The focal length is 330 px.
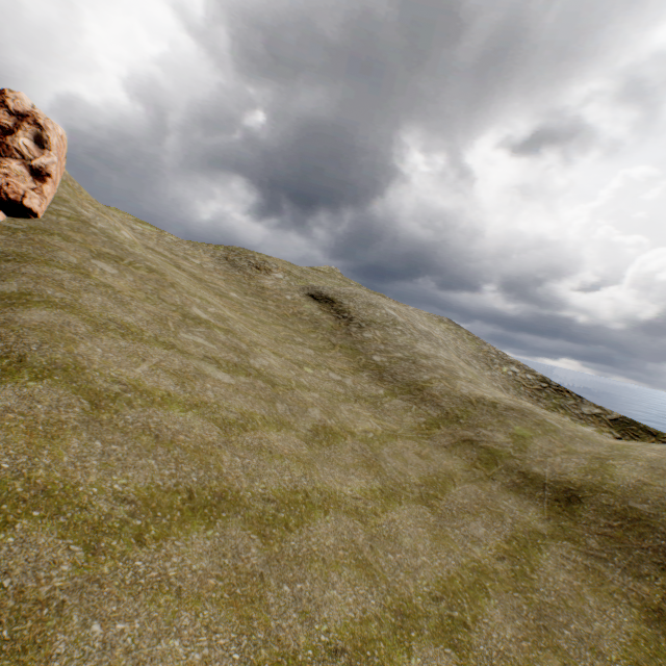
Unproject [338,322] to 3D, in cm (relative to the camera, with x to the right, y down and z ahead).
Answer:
(48, -92, 2795)

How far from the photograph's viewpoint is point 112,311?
35.7ft

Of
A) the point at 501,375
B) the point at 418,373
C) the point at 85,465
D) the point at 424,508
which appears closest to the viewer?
the point at 85,465

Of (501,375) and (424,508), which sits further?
(501,375)

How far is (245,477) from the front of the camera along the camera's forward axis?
812cm

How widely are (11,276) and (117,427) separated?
6.55 meters

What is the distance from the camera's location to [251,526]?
707 centimetres

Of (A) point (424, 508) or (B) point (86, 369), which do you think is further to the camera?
(A) point (424, 508)

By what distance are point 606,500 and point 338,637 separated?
36.2 feet

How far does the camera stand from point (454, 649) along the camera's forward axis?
6586 millimetres

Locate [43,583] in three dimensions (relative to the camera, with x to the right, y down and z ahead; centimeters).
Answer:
(-386, 334, 444)

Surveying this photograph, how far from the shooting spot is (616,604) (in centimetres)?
858

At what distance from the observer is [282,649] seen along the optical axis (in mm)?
5371

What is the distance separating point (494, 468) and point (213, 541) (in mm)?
11785

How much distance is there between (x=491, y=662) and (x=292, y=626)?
4214 mm

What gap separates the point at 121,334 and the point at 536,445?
17351 millimetres

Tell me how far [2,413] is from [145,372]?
344 cm

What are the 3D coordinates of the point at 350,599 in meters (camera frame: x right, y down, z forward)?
(0.34, 5.30, 6.62)

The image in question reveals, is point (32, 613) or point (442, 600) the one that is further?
point (442, 600)

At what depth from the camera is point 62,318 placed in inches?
354

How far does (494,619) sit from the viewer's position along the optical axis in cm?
754

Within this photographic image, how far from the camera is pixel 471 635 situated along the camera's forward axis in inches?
276

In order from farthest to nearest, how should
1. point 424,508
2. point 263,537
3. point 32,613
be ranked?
point 424,508
point 263,537
point 32,613
